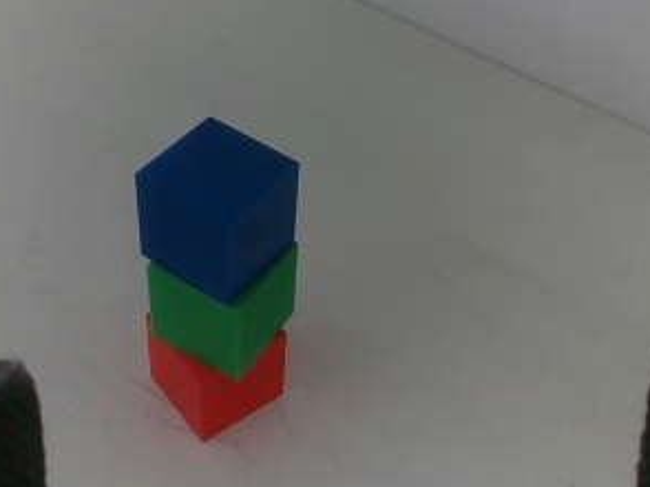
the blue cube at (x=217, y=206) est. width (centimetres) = 7
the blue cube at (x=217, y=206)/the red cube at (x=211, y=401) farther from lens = red cube
